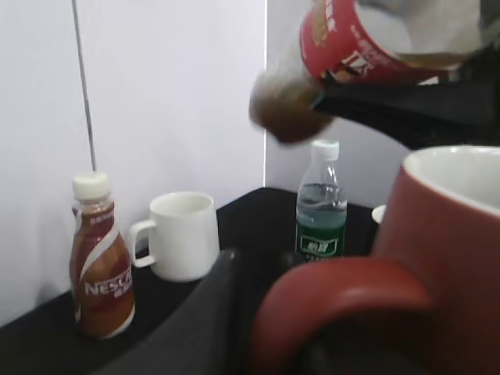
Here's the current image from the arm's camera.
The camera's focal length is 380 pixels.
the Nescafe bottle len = 16 centimeters.
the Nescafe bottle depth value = 36 centimeters.
